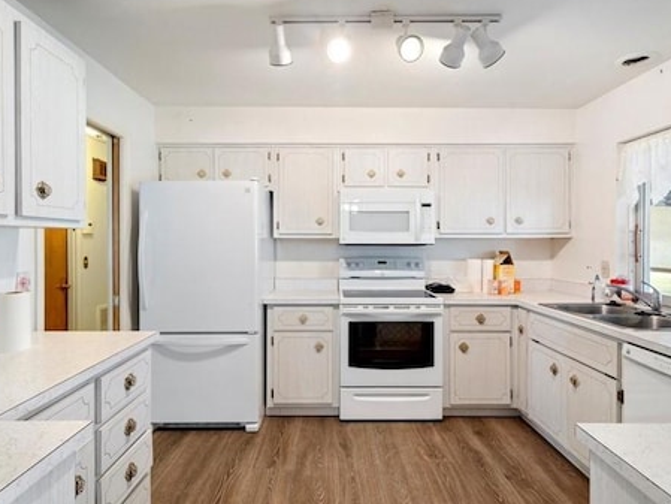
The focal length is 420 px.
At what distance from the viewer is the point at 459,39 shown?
6.57 feet

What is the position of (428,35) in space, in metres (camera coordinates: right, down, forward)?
(0.49, -1.14, 2.18)

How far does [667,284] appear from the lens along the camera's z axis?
8.41 feet

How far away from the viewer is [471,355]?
122 inches

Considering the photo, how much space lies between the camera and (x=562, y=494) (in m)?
2.14

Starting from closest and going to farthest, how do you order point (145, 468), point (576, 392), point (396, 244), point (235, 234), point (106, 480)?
point (106, 480) < point (145, 468) < point (576, 392) < point (235, 234) < point (396, 244)

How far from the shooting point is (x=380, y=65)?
101 inches

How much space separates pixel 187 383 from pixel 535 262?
2986 mm

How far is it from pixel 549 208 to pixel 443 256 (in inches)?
36.6

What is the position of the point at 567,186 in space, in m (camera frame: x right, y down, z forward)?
(1.90, -0.54, 3.41)

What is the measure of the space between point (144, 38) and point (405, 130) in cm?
201

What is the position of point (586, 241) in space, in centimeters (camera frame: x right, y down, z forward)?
(195, -8, 323)

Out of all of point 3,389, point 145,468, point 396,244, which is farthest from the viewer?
point 396,244

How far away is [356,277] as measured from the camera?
11.6ft

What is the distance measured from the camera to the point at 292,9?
1.95 meters

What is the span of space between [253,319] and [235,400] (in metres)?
0.56

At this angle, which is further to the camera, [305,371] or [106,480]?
[305,371]

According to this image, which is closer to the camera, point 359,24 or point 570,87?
point 359,24

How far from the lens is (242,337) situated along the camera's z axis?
113 inches

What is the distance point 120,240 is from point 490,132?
2959 mm

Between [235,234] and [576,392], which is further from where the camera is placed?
[235,234]

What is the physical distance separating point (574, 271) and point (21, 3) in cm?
386

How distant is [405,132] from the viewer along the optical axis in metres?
3.45
